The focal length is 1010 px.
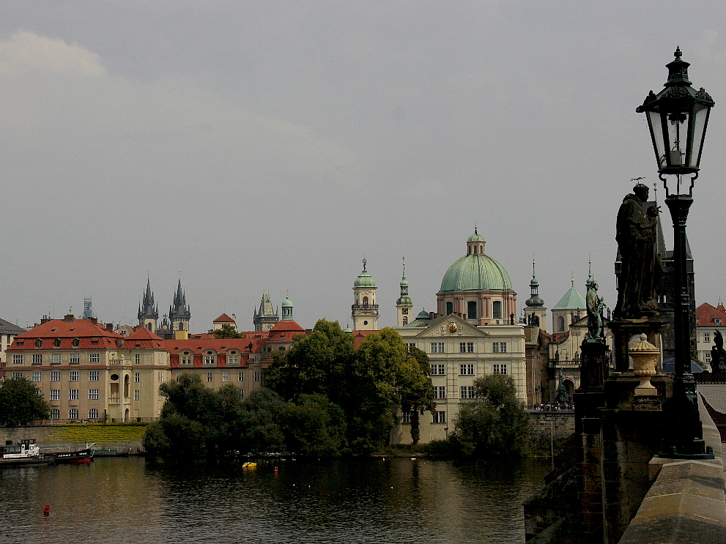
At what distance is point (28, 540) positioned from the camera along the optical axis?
4917 centimetres

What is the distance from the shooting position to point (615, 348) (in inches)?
665

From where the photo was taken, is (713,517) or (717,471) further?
(717,471)

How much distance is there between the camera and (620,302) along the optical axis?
15.9 metres

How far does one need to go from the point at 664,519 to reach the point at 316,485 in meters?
62.2

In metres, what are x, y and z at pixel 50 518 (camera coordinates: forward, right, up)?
(55.55, -17.24, -13.64)

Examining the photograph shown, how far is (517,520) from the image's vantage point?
51.9m

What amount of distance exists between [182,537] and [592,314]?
30.4 meters

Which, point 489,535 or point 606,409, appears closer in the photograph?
point 606,409

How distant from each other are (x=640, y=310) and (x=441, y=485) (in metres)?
53.6

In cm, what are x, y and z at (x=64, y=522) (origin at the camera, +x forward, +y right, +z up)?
(5436, -1612, -1355)

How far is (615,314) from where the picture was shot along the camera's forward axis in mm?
16402

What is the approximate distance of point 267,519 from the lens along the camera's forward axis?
178 feet

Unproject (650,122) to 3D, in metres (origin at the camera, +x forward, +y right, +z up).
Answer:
(10.90, 3.12, 1.62)

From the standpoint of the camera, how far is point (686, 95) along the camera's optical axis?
10.6 meters

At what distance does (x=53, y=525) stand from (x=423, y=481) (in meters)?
26.3

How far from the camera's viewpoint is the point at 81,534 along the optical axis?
5089 centimetres

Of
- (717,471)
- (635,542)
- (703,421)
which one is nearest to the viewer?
(635,542)

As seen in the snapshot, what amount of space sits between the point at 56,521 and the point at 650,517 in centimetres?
5211

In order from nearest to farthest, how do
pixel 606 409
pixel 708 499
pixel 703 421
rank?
pixel 708 499 → pixel 606 409 → pixel 703 421

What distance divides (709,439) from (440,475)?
60034 mm

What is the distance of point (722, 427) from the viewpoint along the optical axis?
27.9 metres

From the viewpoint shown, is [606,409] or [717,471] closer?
[717,471]
